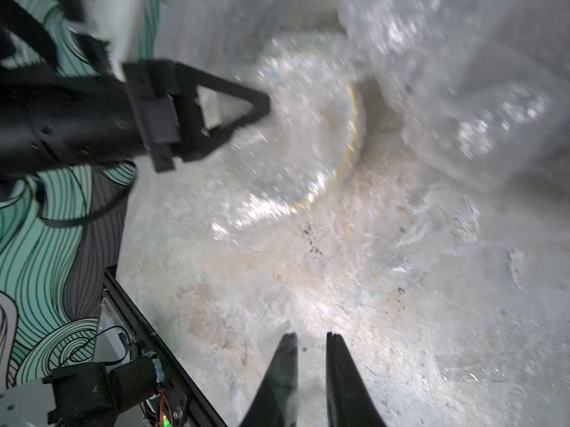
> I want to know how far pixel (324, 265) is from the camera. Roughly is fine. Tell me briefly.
The range from the camera to pixel (324, 265) is 25 cm.
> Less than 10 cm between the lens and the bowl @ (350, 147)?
nope
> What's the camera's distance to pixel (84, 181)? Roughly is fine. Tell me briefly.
Along the camera's viewing axis, pixel (84, 181) is 57 cm out.
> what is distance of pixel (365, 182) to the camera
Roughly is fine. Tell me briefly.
The picture puts pixel (365, 182) at a depth of 23 cm.
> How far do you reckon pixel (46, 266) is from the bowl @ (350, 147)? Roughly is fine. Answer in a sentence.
The actual distance between pixel (46, 266) and the bowl @ (350, 147) is close to 71 cm.
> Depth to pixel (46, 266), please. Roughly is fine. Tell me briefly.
The z-distance from the camera to pixel (46, 266) is 57 cm.
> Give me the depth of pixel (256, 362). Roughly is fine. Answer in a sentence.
From the look of it, pixel (256, 362) is 31 cm from the camera.
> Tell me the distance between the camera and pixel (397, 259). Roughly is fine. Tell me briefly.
The camera sees pixel (397, 259) at a depth of 21 cm.
